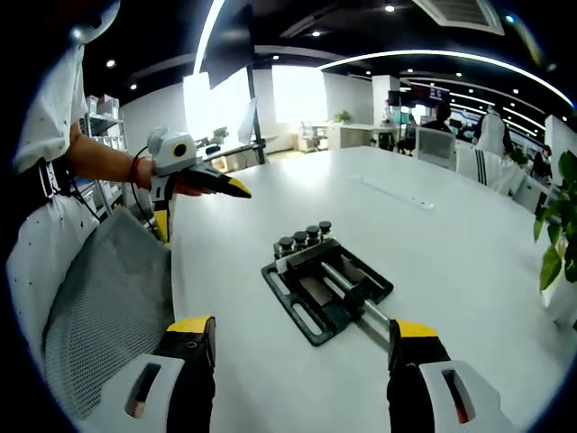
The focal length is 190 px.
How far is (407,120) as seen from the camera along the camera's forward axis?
2.794 metres

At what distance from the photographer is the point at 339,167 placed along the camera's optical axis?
75.7cm

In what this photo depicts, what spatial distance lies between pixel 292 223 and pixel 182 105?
14.840 feet

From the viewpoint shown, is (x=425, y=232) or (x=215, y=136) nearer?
(x=425, y=232)

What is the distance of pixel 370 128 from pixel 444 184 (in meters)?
2.985

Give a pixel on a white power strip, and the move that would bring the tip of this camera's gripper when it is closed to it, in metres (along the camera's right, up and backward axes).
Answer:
(396, 193), offset (0.293, 0.167, -0.383)

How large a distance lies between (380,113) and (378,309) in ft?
18.078

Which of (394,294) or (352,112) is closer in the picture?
(394,294)

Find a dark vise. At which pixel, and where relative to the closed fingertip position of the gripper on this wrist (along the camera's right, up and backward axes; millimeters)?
(326, 282), offset (35, -8, -114)

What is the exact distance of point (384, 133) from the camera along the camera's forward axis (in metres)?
3.229

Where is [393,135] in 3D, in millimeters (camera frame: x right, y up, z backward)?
(2005, 1921, -3255)

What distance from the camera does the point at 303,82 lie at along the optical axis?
12.602 feet

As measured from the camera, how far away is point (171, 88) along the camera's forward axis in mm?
2708

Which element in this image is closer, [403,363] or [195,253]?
[403,363]

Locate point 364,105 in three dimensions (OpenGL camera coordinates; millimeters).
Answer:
(2084, 3771, -4692)

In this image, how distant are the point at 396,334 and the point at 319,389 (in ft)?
0.345

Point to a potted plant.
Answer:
[561,234]

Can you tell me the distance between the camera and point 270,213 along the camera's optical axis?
1.528ft

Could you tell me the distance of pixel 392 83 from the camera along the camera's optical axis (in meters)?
3.492

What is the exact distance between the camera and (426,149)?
5.032ft
